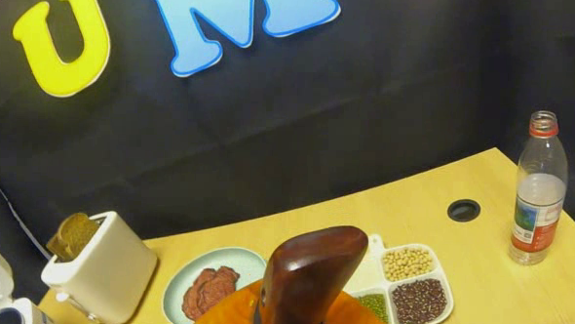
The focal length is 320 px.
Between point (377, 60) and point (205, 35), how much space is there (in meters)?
0.317

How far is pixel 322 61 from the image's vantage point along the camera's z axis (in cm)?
51.9

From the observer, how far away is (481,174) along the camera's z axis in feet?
1.558

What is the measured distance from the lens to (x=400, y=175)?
0.600 m

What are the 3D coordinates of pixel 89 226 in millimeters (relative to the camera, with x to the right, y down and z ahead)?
(-358, 138, 475)

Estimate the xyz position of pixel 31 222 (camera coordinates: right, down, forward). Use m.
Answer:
(-0.834, 0.237, 0.751)

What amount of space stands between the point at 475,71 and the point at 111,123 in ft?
2.493

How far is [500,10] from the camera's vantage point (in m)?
0.419

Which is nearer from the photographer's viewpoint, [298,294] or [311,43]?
[298,294]

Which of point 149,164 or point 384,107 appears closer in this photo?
point 384,107

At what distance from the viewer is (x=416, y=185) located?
53.1 cm

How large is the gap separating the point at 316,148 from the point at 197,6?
0.382 m

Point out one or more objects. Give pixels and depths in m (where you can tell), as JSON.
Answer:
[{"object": "white toaster", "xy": [101, 269], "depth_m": 0.446}, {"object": "dark wooden spoon", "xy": [306, 274], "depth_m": 0.083}, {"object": "water bottle", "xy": [537, 186]}]

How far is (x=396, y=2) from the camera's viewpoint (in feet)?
1.487

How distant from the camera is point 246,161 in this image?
0.622 m

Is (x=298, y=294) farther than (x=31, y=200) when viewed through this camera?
No

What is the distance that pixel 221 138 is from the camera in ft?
1.982

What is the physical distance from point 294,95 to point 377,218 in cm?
28.4
